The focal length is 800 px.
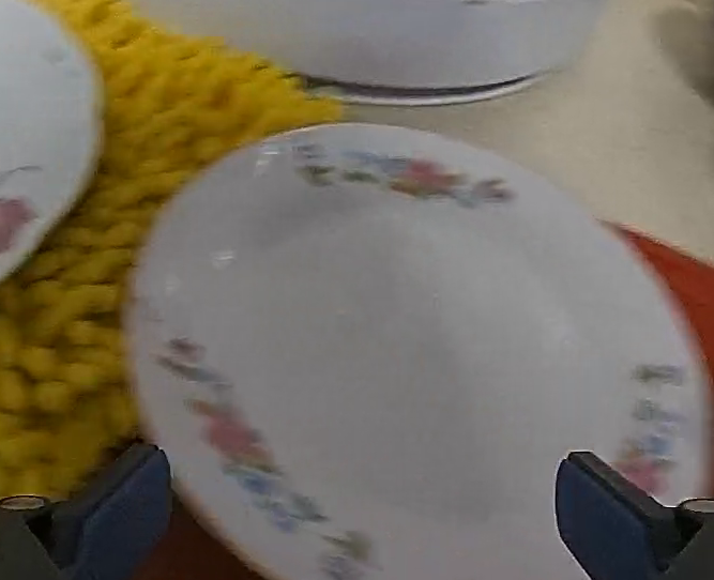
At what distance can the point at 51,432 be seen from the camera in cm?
17.2

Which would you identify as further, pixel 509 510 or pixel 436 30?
pixel 436 30

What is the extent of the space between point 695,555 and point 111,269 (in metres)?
0.16

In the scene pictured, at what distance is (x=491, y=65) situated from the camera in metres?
0.30

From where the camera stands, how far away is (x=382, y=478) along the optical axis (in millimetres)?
192

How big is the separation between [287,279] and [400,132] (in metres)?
0.08

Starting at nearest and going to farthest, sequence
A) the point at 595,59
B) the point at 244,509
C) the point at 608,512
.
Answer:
the point at 608,512, the point at 244,509, the point at 595,59

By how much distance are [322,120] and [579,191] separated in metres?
0.11

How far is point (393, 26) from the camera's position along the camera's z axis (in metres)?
0.27

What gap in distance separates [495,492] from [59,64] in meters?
0.18

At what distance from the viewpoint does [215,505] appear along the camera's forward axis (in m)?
0.16

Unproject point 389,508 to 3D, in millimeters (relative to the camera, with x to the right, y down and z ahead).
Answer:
(8, 53, 186)

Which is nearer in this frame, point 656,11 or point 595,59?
point 595,59

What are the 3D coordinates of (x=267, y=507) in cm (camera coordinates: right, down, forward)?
(-2.0, 4.8, 17.1)

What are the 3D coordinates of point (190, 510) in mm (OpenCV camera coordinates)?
(-39, 51, 177)

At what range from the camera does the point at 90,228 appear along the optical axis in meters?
0.21

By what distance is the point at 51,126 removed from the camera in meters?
0.22

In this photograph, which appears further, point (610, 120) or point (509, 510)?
point (610, 120)

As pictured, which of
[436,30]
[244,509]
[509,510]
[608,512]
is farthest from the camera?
[436,30]

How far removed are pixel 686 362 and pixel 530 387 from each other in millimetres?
55

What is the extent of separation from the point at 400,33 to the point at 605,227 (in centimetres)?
9.9

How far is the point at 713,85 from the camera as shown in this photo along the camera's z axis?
395 millimetres

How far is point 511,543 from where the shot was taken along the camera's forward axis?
0.19 metres
